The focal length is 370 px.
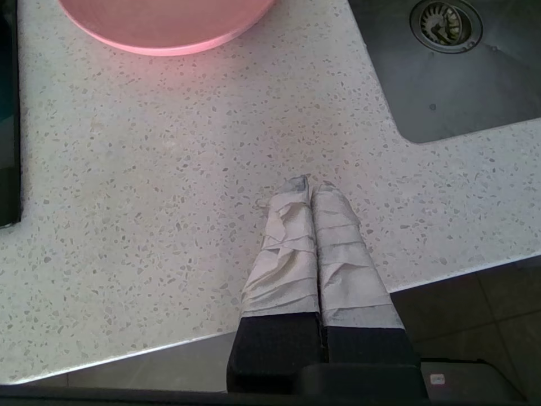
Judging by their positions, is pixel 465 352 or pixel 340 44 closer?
pixel 340 44

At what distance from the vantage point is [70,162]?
0.281 meters

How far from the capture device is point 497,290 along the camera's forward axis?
1.093 metres

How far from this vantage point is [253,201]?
0.265 metres

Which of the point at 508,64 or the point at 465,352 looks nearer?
the point at 508,64

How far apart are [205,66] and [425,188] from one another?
0.652ft

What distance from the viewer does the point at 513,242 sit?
25.3 cm

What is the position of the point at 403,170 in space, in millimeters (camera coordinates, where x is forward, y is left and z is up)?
(265, -96, 24)

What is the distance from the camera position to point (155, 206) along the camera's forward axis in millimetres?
267

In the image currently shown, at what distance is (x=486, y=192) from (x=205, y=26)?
0.259 m

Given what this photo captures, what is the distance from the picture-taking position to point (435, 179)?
0.262 meters

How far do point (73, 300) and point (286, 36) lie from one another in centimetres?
26.7

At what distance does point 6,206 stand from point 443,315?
1.118 m

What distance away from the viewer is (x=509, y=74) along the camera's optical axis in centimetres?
29.7

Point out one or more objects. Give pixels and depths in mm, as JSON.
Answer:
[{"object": "table", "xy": [134, 225], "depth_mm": 263}, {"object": "sink", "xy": [501, 85], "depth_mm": 294}]

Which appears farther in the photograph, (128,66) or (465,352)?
(465,352)

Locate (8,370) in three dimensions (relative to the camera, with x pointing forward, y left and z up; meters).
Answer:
(0.239, 0.173, -0.111)

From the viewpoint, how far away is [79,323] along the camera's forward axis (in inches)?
9.70
